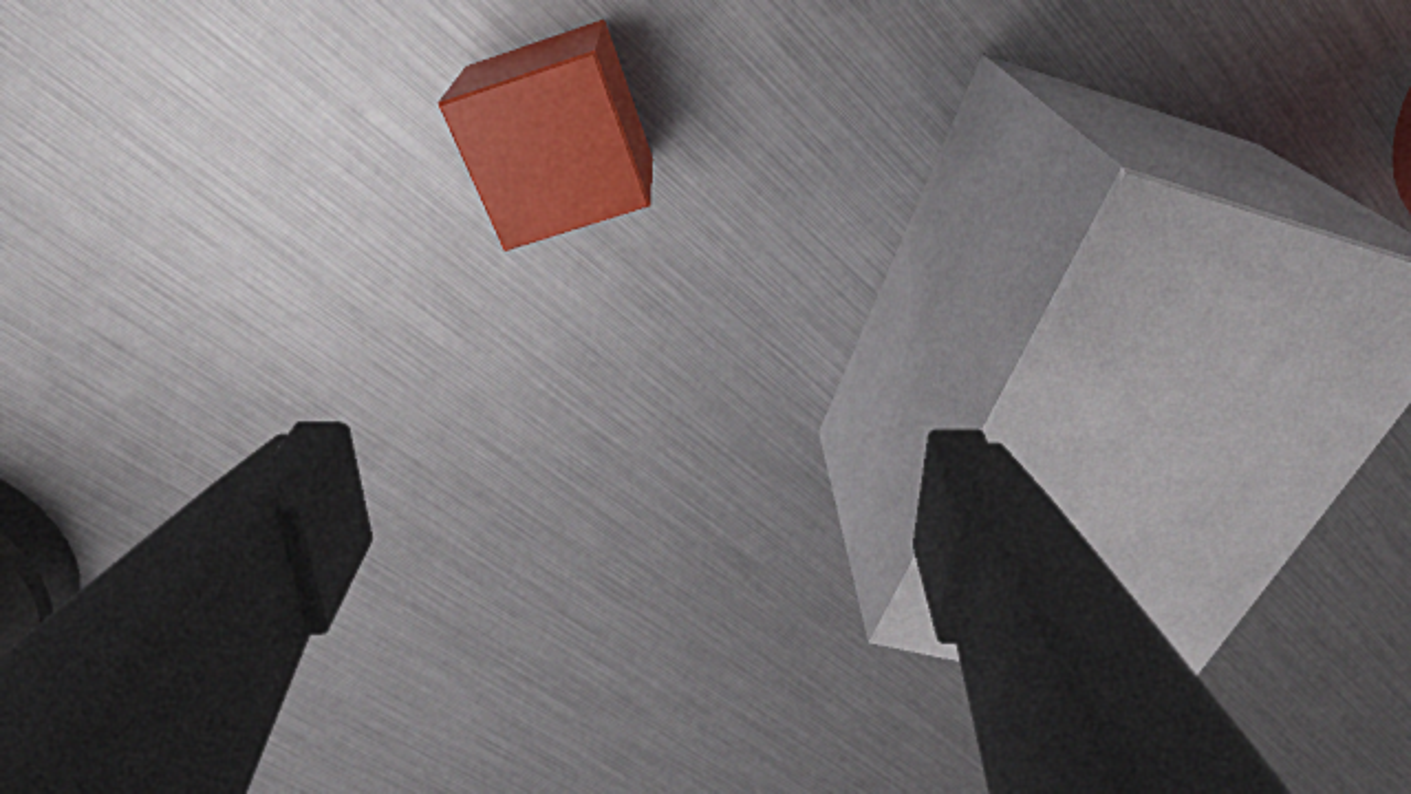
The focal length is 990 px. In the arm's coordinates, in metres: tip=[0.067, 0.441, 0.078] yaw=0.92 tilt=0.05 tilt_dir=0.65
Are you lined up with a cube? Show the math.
Cube: pixel (550, 135)
Spot straight below the gripper: (655, 136)
Gap right in the picture ≈ -0.023 m
Gap up in the picture ≈ 0.012 m
Picture right, in the arm's axes = (cos(yaw), sin(yaw)) = (cos(0.92), sin(0.92)) = (0.606, 0.796)
Picture up, in the arm's axes = (-sin(yaw), cos(yaw)) = (-0.796, 0.606)
Move = gap right × picture right + gap up × picture up = -0.023 × (0.606, 0.796) + 0.012 × (-0.796, 0.606) = (-0.023, -0.011) m
Target = tip + move = (0.067, 0.441) + (-0.023, -0.011) = (0.044, 0.430) m
Distance to move = √((-0.023)² + (-0.011)²) = 0.025 m
Lined up (within 0.02 m)? 0.025 ≥ 0.02, so no
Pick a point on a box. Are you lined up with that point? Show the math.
Box: pixel (1123, 351)
Spot straight below the gripper: (655, 136)
Gap right in the picture ≈ 0.094 m
Gap up in the picture ≈ -0.016 m
Picture right, in the arm's axes = (cos(yaw), sin(yaw)) = (cos(0.92), sin(0.92)) = (0.606, 0.796)
Picture up, in the arm's axes = (-sin(yaw), cos(yaw)) = (-0.796, 0.606)
Move = gap right × picture right + gap up × picture up = 0.094 × (0.606, 0.796) + (-0.016) × (-0.796, 0.606) = (0.070, 0.065) m
Target = tip + move = (0.067, 0.441) + (0.070, 0.065) = (0.137, 0.506) m
Distance to move = √(0.070² + 0.065²) = 0.096 m
Lined up (within 0.02 m)? 0.096 ≥ 0.02, so no
